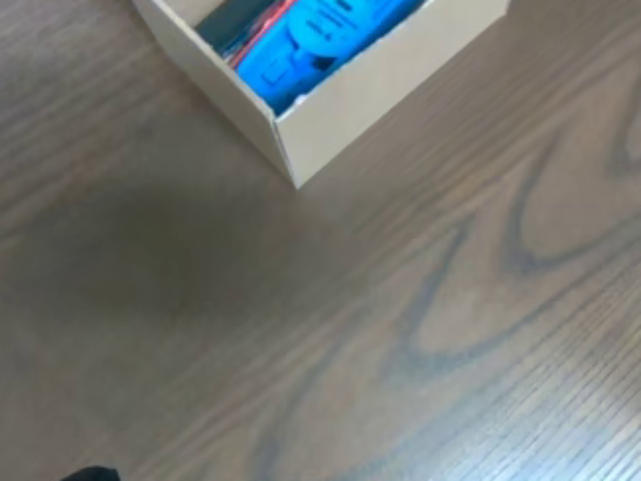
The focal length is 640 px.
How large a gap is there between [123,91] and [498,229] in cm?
25.9

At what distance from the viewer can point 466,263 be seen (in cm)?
39.2

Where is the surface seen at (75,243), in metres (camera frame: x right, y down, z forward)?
(-0.148, 0.003, 0.420)

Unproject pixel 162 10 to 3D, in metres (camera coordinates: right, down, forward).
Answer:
(-0.076, -0.112, 0.336)

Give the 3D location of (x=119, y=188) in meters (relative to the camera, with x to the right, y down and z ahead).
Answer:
(-0.124, -0.032, 0.427)

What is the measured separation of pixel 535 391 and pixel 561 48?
23.4 centimetres

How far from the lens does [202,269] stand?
0.408 meters

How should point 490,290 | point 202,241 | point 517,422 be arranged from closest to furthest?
point 517,422, point 490,290, point 202,241

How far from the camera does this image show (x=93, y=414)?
38.9 centimetres

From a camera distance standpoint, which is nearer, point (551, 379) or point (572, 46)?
point (551, 379)

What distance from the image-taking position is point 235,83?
321 millimetres

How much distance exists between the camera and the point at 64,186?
43.1 cm

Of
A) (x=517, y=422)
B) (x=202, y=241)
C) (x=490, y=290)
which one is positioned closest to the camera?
(x=517, y=422)

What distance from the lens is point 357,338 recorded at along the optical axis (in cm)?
38.6

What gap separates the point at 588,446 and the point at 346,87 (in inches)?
9.77

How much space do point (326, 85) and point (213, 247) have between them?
136mm

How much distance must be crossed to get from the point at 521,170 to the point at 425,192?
0.065 metres

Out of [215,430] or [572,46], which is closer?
[215,430]

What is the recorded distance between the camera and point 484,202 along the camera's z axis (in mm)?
402

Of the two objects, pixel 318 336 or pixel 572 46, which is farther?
pixel 572 46

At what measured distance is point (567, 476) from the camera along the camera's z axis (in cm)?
35.1

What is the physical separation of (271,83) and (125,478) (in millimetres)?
253

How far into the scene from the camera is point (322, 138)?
1.238 feet
